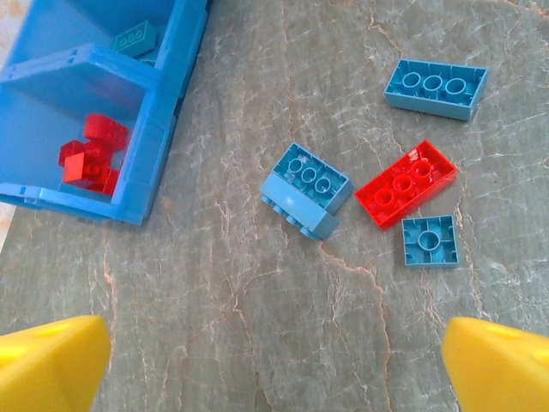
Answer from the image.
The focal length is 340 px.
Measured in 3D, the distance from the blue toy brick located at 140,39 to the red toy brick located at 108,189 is 22 centimetres.
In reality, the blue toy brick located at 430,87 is 4 centimetres wide.
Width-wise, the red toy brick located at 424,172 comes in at 3 centimetres.
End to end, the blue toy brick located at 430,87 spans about 7 centimetres.
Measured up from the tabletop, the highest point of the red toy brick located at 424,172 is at 2 centimetres.
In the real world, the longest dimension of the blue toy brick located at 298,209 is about 7 centimetres.
